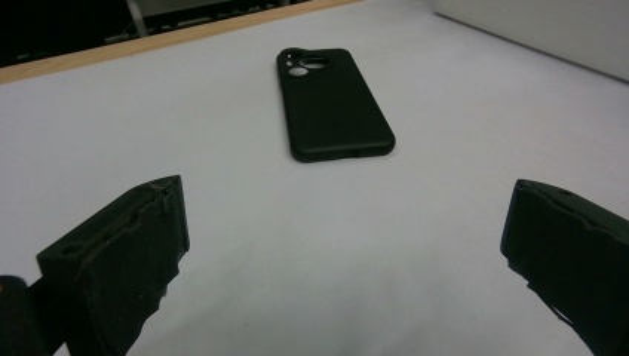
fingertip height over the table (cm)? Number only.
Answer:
7.1
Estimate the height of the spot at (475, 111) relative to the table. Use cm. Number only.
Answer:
0.0
